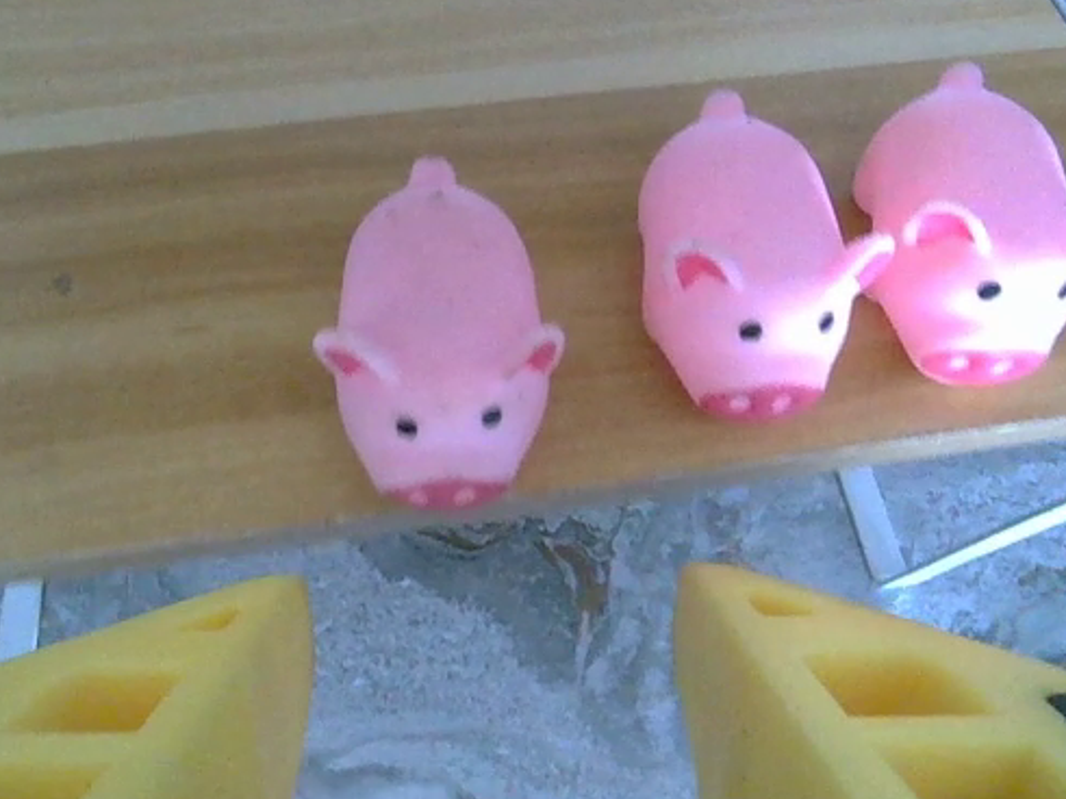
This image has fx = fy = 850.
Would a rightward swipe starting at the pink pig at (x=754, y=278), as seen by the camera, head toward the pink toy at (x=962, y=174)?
Yes.
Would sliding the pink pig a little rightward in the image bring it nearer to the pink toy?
Yes.
